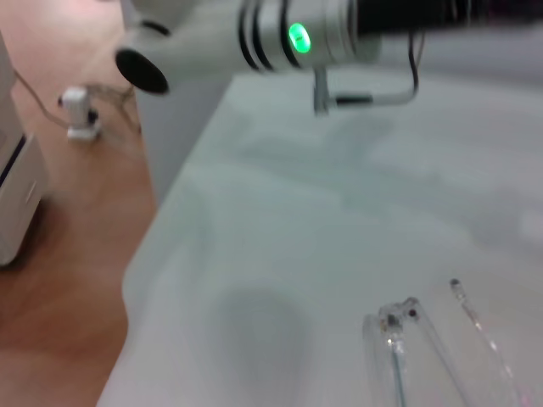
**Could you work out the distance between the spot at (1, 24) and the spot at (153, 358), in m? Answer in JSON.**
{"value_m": 2.19}

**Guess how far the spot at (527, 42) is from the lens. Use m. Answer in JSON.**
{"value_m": 0.58}

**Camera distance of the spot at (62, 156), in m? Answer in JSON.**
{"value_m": 1.54}

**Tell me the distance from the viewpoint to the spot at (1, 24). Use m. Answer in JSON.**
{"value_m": 2.08}

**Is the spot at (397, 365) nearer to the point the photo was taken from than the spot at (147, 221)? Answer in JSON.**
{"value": true}

